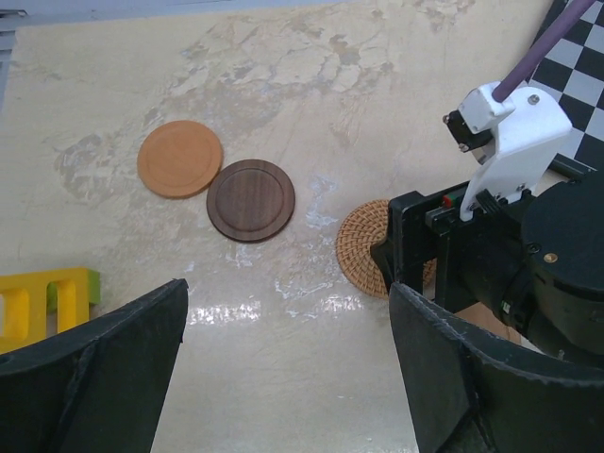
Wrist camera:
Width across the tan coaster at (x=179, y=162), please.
That'd be about 0.089 meters.

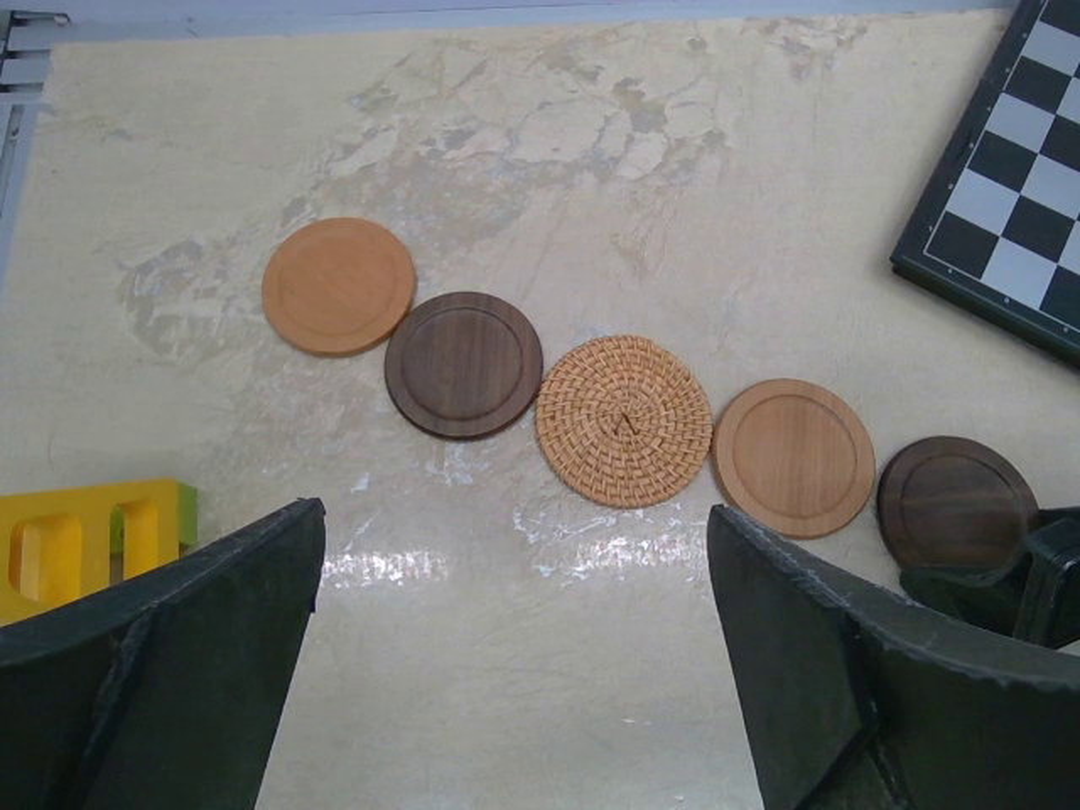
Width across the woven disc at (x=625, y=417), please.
That'd be about 0.098 meters.

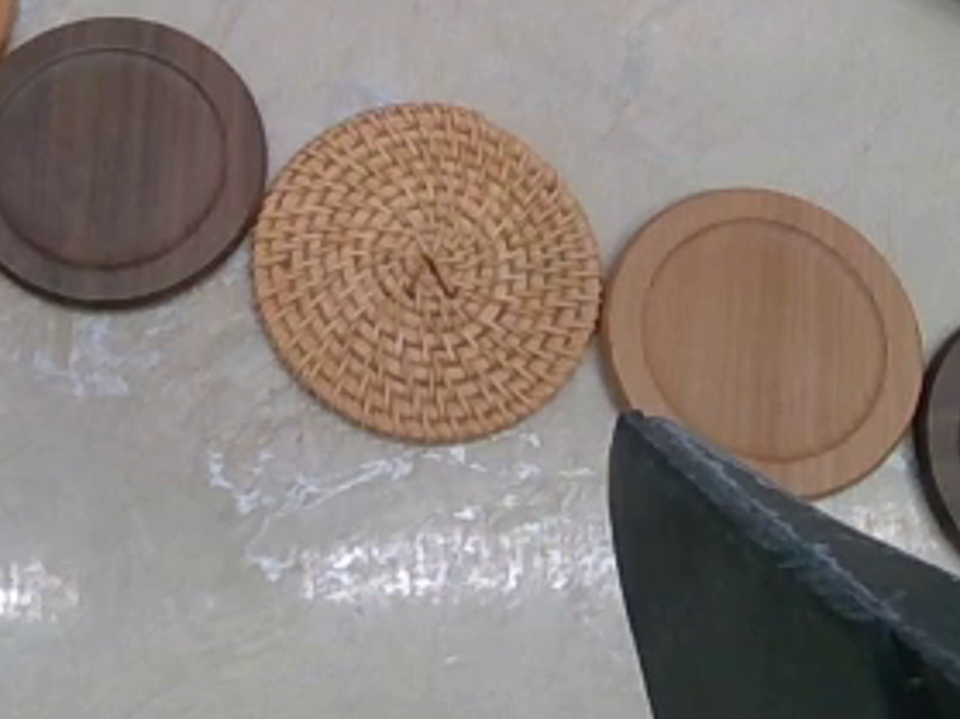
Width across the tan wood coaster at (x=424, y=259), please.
That'd be about 0.098 meters.

